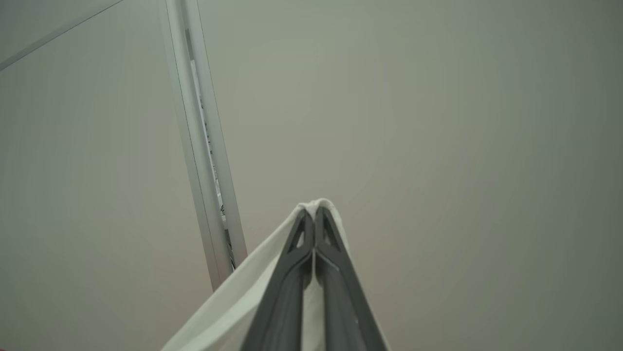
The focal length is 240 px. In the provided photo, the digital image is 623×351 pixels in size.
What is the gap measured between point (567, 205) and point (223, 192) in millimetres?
490

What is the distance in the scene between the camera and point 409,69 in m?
0.33

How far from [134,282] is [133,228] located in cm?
10.3

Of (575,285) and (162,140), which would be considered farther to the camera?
(162,140)

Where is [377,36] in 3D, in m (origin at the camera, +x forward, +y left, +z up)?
(0.332, -0.092, 0.224)

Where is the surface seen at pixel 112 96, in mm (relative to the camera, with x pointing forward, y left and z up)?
(436, 378, 187)

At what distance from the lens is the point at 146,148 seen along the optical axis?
1.403 ft

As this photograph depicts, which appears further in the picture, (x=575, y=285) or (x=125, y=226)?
(x=125, y=226)

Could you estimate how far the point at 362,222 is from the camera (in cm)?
35.8

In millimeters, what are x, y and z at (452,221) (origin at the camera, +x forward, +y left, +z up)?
(328, -194, -36)

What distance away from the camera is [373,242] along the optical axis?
35.5 cm

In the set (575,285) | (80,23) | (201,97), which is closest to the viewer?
(575,285)

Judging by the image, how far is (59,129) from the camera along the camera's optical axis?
464mm

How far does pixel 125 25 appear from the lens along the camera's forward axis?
16.65 inches

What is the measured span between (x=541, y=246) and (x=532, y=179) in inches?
3.50

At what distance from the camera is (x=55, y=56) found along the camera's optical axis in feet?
1.50

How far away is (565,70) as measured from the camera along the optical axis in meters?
0.28

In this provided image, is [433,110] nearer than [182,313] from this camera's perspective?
Yes

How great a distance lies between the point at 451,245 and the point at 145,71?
0.58 metres

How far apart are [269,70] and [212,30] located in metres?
0.13

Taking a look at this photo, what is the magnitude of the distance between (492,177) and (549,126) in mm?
92

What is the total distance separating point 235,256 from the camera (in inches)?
16.18

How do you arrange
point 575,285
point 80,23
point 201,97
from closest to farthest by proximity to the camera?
point 575,285
point 201,97
point 80,23
